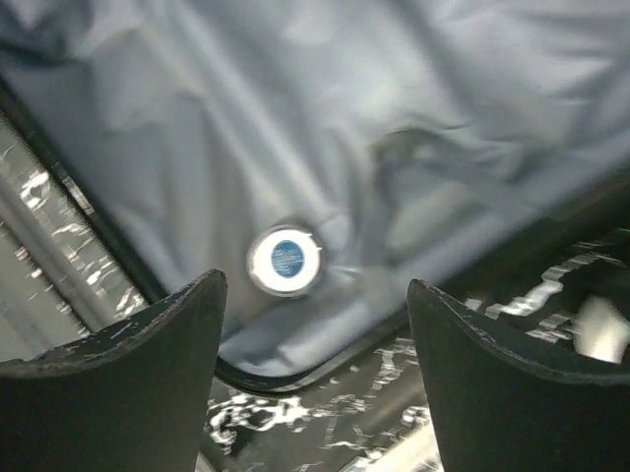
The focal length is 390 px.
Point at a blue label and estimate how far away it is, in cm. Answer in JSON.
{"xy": [287, 256], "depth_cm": 34.4}
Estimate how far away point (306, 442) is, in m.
0.412
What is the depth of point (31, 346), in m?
0.426
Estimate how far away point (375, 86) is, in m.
0.336
